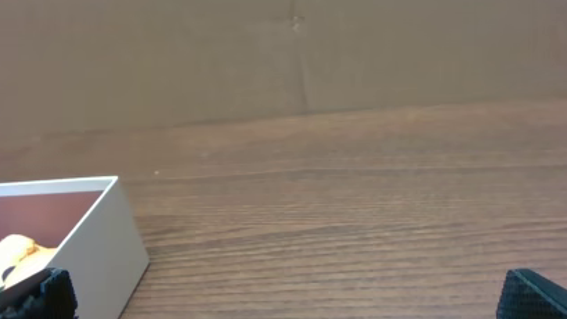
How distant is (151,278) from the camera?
392mm

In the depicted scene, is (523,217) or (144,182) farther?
(144,182)

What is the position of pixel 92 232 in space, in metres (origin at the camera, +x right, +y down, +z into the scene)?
(-0.137, 0.052, 0.323)

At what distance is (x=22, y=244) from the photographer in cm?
36.5

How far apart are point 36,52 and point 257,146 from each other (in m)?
0.378

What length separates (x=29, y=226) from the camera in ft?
1.311

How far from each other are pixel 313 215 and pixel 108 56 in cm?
41.1

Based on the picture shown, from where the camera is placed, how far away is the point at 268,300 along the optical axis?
0.349m

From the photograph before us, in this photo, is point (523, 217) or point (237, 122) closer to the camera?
point (523, 217)

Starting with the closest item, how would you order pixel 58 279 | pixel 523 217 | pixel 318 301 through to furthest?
pixel 58 279 → pixel 318 301 → pixel 523 217

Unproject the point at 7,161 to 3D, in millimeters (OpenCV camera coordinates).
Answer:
(-411, 3, 664)

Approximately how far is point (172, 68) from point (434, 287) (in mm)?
467

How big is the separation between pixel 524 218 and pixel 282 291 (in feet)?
0.698

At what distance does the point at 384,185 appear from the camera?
45.8cm

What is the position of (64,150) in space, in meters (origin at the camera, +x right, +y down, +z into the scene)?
(-0.327, -0.014, 0.667)

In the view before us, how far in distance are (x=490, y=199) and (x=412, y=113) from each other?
0.206m

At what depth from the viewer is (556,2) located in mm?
517

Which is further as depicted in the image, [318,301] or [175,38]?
[175,38]

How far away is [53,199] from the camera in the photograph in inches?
14.98

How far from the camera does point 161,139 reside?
0.646 meters

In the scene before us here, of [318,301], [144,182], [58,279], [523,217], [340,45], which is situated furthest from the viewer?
[340,45]

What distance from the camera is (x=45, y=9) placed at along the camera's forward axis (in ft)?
2.052

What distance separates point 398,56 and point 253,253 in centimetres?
33.2
